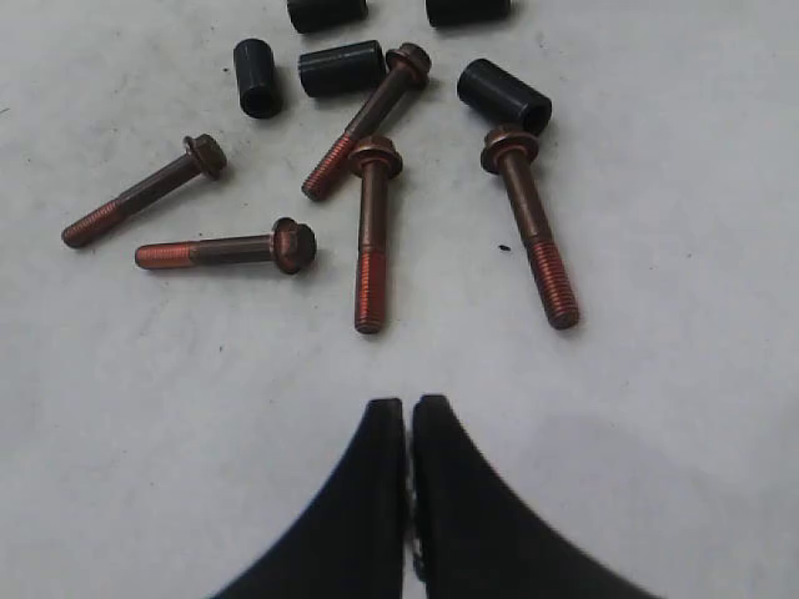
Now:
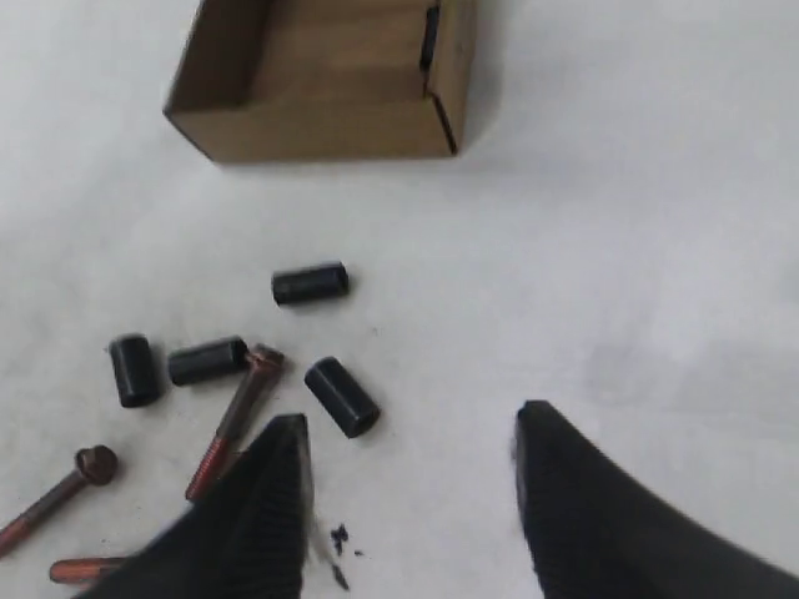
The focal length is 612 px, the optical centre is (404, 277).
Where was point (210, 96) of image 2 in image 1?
out of view
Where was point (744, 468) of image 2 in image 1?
out of view
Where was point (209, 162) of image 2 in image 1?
out of view
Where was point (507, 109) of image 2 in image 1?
out of view
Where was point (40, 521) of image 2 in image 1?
[132, 211]
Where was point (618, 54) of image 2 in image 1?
out of view
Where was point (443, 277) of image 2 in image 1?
out of view
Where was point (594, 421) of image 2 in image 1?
out of view
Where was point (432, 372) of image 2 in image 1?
[612, 85]
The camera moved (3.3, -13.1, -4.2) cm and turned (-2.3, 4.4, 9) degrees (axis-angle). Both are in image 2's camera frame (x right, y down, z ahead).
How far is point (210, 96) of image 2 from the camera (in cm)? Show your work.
In image 1: out of view, so can't triangulate
Estimated depth: about 35.5 cm
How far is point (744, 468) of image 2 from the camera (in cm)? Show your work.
In image 1: out of view, so can't triangulate
Estimated depth: about 22.1 cm
